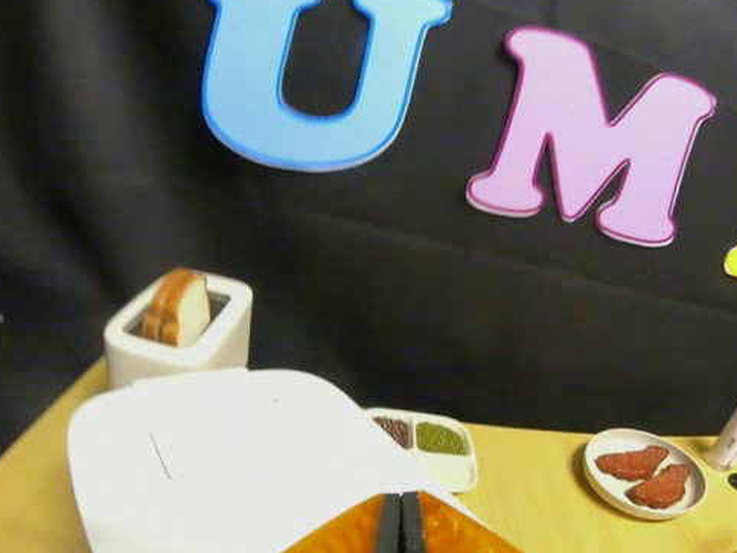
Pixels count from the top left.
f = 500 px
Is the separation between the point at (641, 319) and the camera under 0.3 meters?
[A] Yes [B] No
B
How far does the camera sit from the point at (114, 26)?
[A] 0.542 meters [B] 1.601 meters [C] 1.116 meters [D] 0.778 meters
A
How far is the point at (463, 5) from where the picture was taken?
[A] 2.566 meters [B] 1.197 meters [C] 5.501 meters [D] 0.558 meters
D
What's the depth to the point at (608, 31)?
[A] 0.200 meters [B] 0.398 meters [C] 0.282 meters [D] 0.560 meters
D
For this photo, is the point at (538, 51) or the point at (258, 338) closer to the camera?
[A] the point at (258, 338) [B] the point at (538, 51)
B
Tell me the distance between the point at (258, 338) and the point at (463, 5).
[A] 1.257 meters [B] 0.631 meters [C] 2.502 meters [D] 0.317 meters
B
